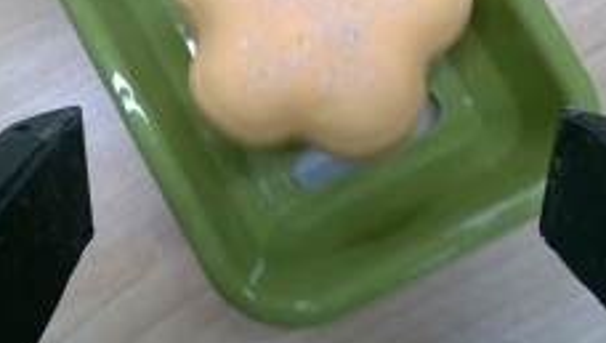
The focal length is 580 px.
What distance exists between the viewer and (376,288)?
5.07 inches

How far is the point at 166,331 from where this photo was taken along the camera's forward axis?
16.6 cm

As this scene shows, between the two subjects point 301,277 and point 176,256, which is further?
point 176,256

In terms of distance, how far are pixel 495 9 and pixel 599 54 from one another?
1.62 inches

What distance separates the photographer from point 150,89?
0.134 meters

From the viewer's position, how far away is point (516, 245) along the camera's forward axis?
0.530 feet

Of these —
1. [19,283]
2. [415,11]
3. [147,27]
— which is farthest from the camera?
[147,27]

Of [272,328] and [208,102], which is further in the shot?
[272,328]

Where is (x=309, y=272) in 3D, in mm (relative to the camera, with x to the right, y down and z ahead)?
(1, 23, 136)

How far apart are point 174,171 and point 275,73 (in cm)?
3.2

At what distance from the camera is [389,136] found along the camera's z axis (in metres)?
0.131

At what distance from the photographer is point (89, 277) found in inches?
6.49

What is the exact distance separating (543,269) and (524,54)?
6.1 centimetres

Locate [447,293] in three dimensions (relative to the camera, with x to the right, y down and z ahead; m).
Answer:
(0.039, 0.033, 0.163)

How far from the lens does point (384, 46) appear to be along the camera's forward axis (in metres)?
0.126

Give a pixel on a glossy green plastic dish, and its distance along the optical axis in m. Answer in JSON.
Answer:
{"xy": [134, 113], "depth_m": 0.127}

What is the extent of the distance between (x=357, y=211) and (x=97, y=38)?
0.078 meters

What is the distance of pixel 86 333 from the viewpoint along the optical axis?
0.546 feet
